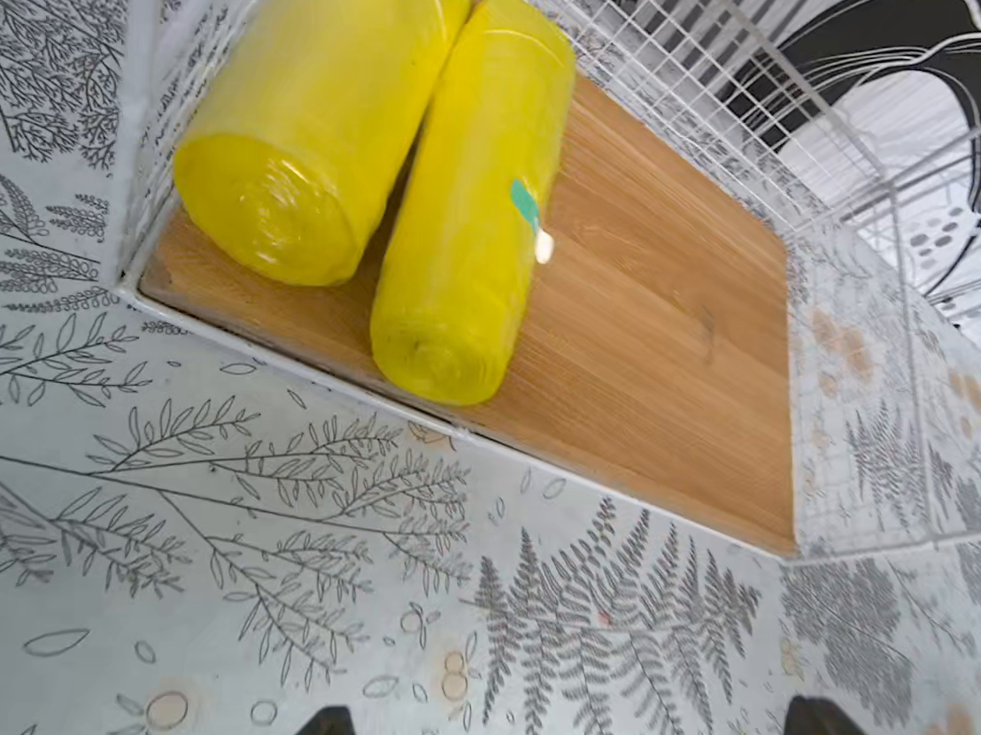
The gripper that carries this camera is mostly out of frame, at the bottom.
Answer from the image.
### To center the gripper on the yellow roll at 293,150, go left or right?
Left.

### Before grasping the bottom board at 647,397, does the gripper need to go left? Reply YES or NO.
NO.

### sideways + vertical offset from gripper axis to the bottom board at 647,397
4 centimeters right, 4 centimeters down.

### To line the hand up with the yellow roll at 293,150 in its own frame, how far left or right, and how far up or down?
7 centimeters left, 7 centimeters up.

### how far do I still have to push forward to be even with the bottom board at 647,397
About 17 centimeters.

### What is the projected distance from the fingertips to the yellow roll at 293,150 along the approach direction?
About 9 centimeters.

